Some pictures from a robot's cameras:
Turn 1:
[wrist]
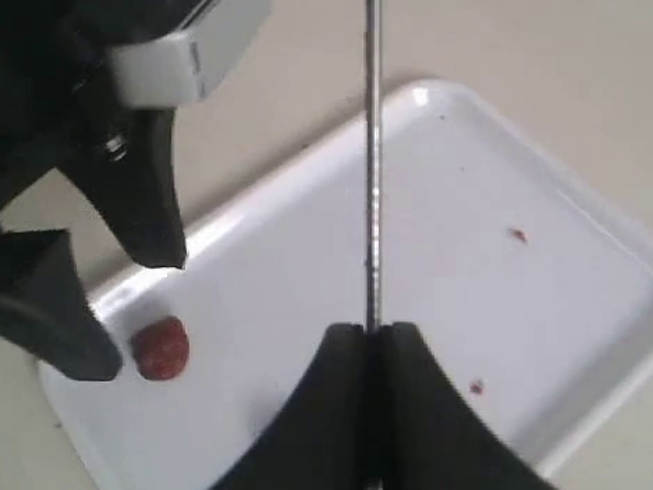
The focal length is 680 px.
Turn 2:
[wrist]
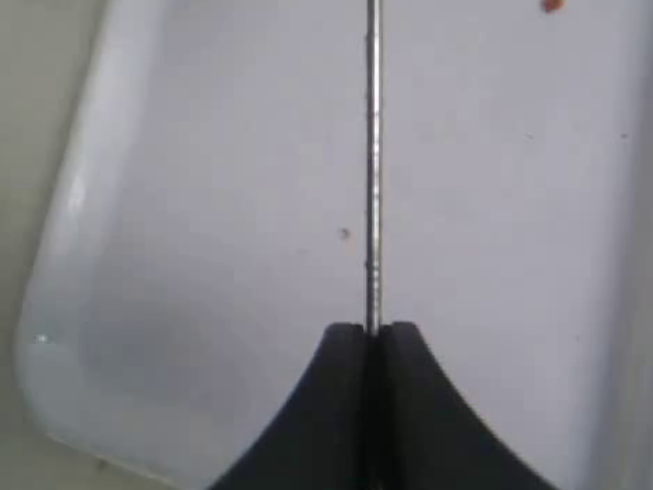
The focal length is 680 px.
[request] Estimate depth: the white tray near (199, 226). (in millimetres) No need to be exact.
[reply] approximately 214 mm
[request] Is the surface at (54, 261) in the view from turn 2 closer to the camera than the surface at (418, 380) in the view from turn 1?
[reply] no
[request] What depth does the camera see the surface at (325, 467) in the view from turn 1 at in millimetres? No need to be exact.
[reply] approximately 77 mm
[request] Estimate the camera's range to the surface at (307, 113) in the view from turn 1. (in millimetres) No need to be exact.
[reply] approximately 378 mm
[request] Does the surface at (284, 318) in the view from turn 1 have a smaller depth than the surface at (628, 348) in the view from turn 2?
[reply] no
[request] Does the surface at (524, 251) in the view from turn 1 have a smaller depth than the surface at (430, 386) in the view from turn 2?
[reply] no
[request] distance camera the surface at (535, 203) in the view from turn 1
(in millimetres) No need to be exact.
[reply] approximately 344 mm
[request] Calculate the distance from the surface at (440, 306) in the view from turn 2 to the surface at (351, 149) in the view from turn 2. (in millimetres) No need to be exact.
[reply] approximately 51 mm
